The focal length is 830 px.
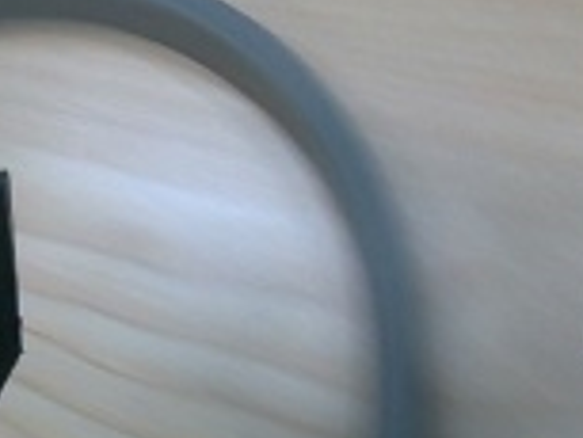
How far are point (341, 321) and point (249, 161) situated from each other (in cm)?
4.0

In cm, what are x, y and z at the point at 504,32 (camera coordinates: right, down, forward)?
(4.3, -3.8, 17.2)

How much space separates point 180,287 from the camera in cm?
15.8

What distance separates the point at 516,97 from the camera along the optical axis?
16.4cm

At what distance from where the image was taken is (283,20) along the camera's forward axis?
7.32 inches

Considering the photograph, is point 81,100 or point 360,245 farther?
point 81,100

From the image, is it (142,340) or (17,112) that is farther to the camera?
(17,112)

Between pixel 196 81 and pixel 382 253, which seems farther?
pixel 196 81

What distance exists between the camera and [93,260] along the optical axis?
165 mm

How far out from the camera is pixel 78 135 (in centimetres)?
18.1

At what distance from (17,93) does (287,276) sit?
84 millimetres

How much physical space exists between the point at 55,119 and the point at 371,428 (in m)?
0.099

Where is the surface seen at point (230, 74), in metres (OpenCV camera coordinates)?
(-0.014, -0.032, 0.181)

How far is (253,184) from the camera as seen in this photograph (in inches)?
6.54

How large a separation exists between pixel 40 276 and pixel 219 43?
0.065m

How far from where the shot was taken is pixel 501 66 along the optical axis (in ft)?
0.552

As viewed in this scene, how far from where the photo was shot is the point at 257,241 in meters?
0.160

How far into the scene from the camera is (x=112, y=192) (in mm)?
172

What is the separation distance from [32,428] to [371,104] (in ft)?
0.298

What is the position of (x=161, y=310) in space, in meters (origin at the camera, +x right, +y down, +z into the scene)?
(-0.025, 0.017, 0.157)

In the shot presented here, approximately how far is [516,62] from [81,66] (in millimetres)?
97
